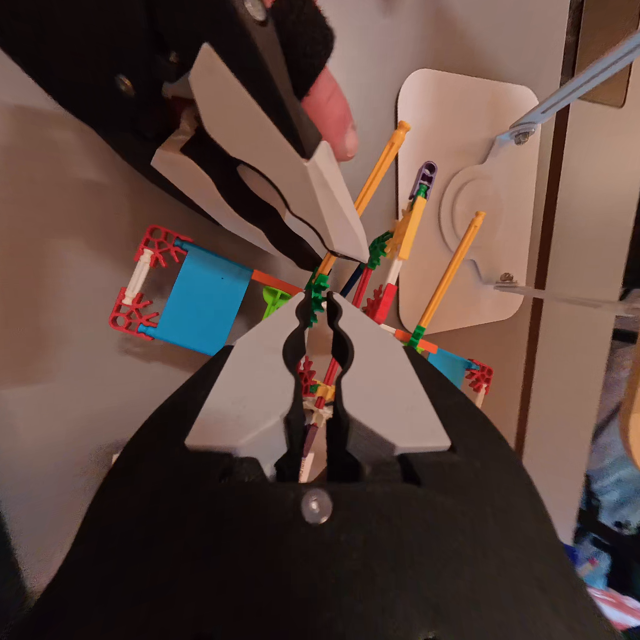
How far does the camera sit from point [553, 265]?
32.1 centimetres.
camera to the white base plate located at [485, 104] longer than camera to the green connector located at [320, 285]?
Yes.
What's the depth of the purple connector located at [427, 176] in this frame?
16.0 centimetres.
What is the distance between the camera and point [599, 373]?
39.8 centimetres.
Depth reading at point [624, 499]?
250.9 centimetres.
